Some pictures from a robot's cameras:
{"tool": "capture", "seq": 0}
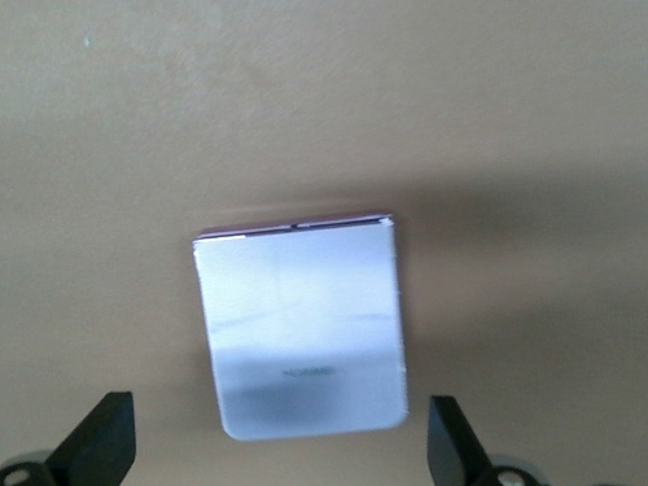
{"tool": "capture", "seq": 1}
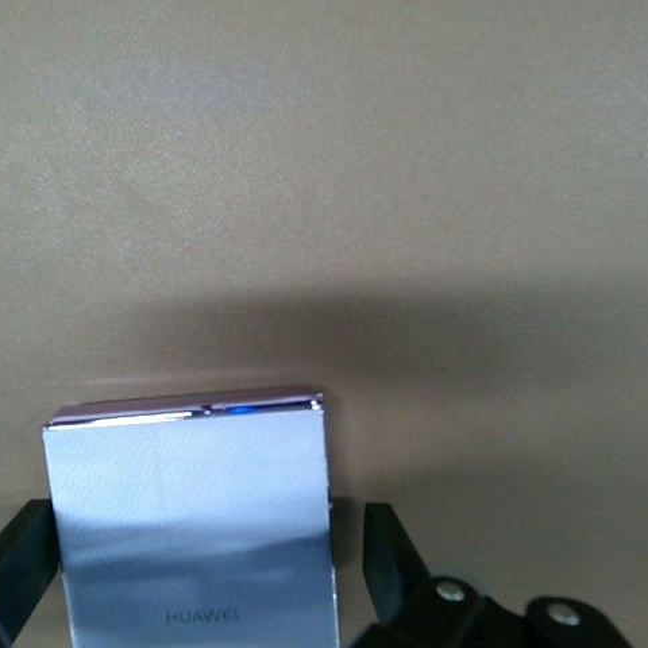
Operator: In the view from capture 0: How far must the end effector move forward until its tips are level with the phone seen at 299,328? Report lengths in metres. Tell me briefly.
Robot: About 0.025 m, forward only.
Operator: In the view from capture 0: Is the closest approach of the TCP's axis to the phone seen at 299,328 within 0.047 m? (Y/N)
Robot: Y
